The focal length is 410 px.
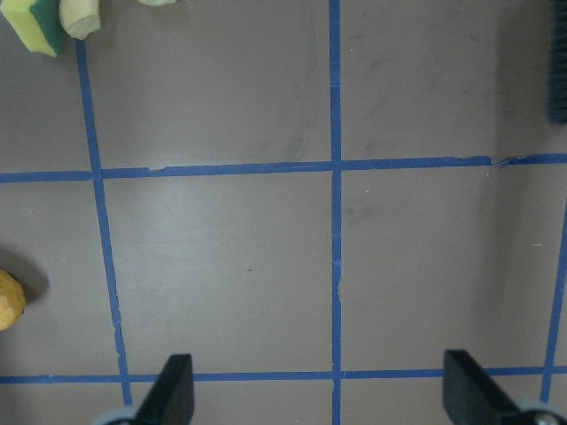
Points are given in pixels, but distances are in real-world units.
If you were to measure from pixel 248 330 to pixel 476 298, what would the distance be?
25.2 cm

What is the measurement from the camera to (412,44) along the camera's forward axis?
0.386m

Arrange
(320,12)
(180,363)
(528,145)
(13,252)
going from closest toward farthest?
(180,363)
(320,12)
(528,145)
(13,252)

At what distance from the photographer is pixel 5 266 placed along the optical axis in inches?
17.66

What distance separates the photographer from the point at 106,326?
0.463 meters

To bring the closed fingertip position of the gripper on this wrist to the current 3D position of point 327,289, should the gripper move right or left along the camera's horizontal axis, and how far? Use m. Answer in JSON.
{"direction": "right", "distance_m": 0.031}

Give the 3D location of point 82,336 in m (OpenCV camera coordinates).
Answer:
(-0.235, 0.144, 0.467)

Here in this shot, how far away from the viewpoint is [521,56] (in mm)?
386

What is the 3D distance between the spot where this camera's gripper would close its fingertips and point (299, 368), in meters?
0.333

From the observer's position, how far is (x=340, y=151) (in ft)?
1.349

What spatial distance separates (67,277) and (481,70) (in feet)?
1.571

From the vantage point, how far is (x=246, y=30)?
386mm

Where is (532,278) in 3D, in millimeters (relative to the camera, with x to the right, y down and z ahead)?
(261, 74, 438)

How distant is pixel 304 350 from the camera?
0.464m

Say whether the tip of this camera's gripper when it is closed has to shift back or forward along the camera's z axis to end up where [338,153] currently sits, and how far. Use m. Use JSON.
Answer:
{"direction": "forward", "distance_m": 0.252}

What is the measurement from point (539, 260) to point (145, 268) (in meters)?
0.421

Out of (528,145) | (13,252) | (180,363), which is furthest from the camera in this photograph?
(13,252)

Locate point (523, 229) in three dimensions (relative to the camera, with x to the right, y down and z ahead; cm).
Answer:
(24.4, 2.1, 42.6)

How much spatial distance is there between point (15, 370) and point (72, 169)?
10.19 inches

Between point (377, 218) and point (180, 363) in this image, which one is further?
point (377, 218)

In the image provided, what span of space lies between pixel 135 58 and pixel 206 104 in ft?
0.262

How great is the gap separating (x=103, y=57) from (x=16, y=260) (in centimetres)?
24.1

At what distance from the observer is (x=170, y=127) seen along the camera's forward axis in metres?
0.409

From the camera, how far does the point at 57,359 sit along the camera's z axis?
47.5 cm

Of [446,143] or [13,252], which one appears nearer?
[446,143]

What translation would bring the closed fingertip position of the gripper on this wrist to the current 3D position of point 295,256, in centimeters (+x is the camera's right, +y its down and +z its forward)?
(-0.4, -1.0, 27.8)
